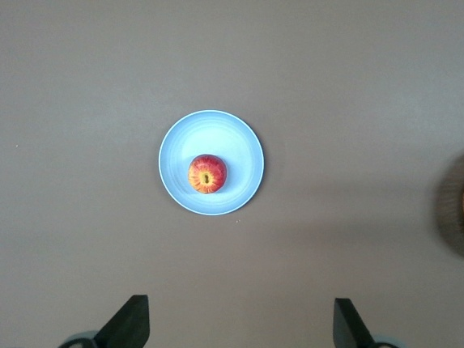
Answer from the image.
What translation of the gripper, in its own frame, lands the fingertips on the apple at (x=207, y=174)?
Left by 86 mm, then up by 69 mm, then forward by 401 mm
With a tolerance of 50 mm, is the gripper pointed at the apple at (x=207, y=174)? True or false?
False
